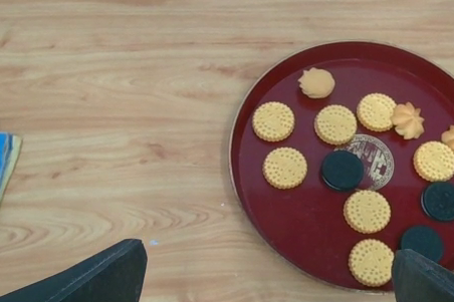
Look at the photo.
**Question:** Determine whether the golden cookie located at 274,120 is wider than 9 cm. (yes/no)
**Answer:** no

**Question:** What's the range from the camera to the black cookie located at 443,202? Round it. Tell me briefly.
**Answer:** 47 cm.

